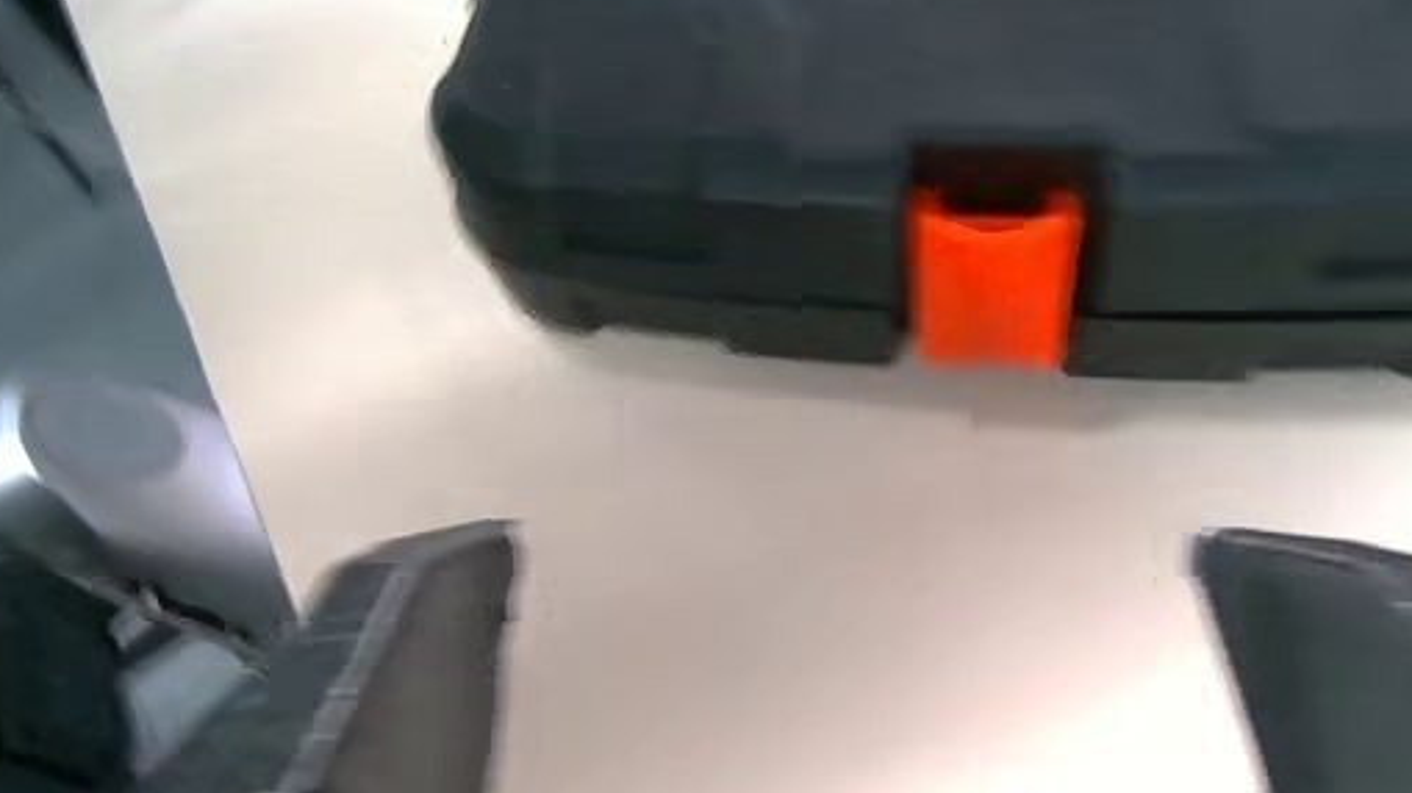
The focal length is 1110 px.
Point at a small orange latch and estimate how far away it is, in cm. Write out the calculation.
Position in the image: (997, 275)
Opposite edges: (910, 275), (1073, 279)
Apparent size = sqrt((1073 - 910)**2 + (279 - 275)**2) = 163 px
True size ~ 3.0 cm
Distance from the camera = focal length * true size / apparent size = 1110 * 3.0 / 163 = 20.4 cm
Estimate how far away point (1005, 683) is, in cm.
19.8
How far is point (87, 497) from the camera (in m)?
0.405
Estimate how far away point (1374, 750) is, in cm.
7.7
